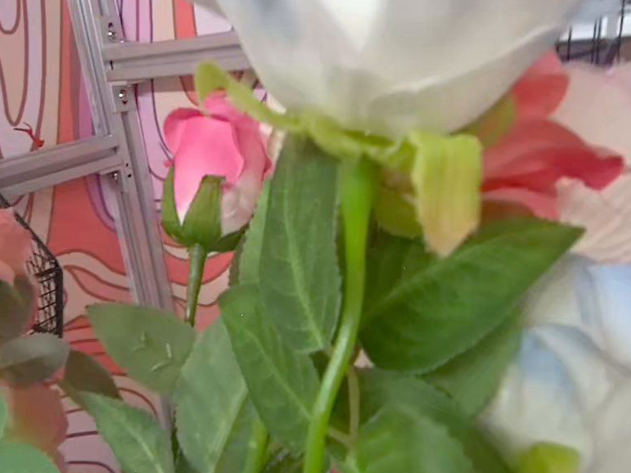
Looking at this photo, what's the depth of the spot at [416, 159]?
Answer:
8.7 centimeters
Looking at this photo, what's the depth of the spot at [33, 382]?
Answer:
19.6 centimeters
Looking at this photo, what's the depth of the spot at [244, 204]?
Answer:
21.3 centimeters
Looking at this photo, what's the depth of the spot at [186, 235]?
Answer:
21.5 centimeters
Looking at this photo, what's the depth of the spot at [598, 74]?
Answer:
16.3 centimeters
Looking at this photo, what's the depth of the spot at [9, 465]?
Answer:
16.2 centimeters
